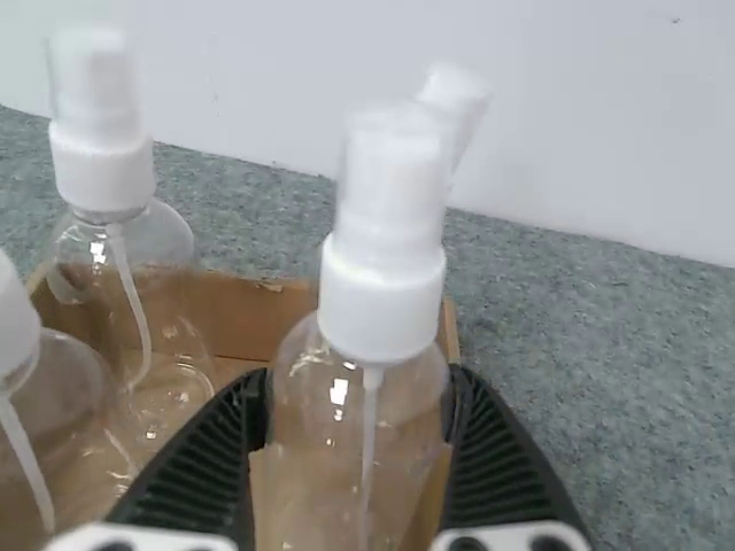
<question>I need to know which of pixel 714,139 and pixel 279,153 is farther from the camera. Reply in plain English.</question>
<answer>Pixel 279,153 is the more distant one.</answer>
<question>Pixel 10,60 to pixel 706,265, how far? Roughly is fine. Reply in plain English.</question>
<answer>472 millimetres or so.</answer>
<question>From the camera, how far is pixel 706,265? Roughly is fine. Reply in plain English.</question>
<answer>It's roughly 337 millimetres from the lens.</answer>
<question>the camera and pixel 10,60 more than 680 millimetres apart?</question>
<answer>No</answer>
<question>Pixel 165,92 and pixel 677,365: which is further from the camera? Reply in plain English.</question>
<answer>Pixel 165,92 is further.</answer>
